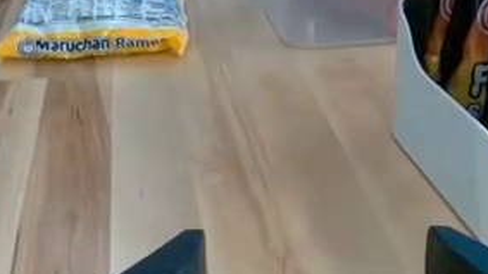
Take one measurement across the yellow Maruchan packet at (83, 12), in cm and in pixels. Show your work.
Real span ≈ 11.9 cm
Endpoints: (19, 15), (181, 8)
Span in the image = √((181 - 19)² + (15 - 8)²) = 162 px
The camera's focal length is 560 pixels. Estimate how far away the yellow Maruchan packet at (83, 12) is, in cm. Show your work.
Depth = focal length × real span / span in the image = 560 × 11.9 / 162 = 41.1 cm
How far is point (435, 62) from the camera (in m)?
0.30
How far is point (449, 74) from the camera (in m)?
0.29
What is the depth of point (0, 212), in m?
0.28
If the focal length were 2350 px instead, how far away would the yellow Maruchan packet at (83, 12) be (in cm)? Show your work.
Depth = focal length × real span / span in the image = 2350 × 11.9 / 162 = 172.6 cm
